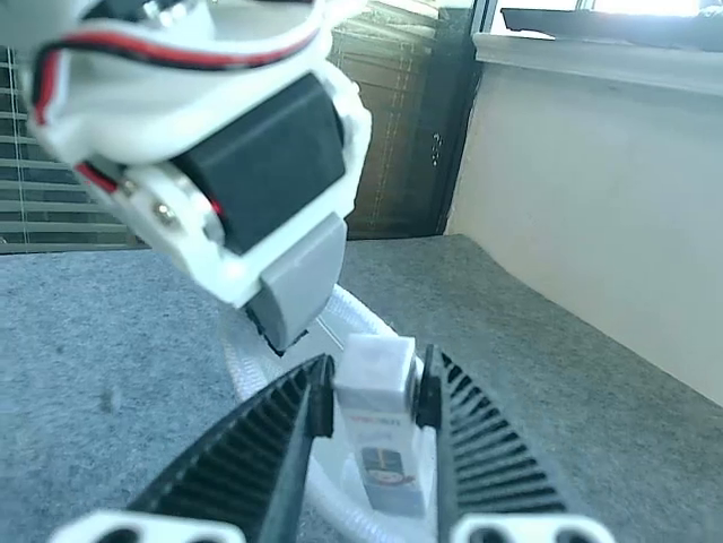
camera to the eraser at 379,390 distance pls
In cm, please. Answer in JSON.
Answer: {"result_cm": 12.1}
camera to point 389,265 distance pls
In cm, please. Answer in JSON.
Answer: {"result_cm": 60.4}
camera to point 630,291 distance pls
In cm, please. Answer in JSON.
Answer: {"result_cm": 50.3}
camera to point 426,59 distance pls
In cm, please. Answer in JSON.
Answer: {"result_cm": 66.9}
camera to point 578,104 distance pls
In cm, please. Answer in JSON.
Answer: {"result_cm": 54.0}
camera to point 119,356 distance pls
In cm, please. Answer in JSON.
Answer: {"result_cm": 36.8}
